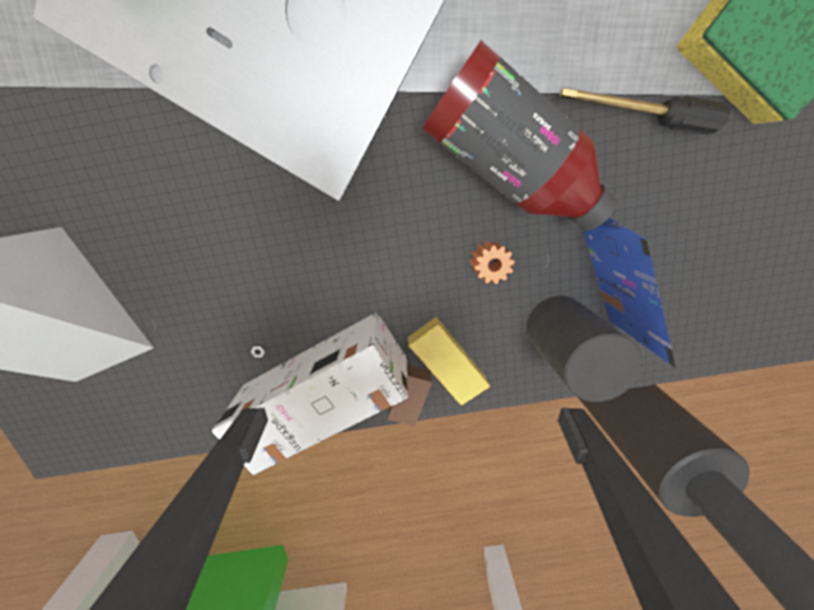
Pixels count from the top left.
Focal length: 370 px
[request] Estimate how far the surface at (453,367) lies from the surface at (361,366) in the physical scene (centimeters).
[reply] 9.1
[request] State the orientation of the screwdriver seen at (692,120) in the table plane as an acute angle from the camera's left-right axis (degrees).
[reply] 8
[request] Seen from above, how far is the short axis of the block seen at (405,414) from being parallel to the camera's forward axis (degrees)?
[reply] 72
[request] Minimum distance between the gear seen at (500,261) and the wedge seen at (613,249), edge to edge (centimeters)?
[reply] 6.4
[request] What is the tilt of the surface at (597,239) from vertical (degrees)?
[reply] 0
